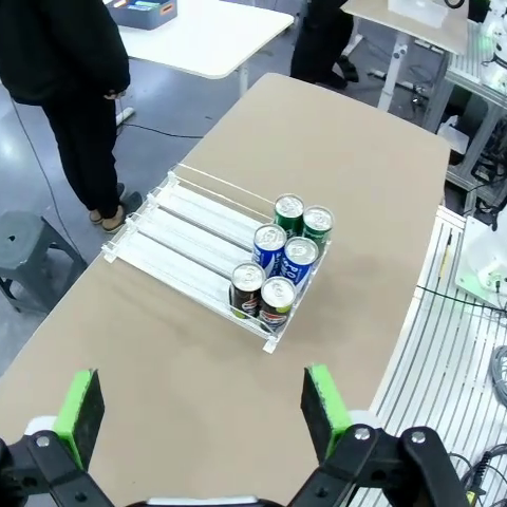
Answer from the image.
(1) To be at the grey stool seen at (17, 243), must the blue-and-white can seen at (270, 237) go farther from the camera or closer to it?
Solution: farther
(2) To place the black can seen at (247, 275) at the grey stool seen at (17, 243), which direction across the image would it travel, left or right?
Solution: left
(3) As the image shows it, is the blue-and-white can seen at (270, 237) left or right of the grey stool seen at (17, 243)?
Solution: right
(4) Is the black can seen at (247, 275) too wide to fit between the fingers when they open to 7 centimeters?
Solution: no
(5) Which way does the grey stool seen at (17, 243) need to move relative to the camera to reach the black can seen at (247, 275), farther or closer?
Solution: closer
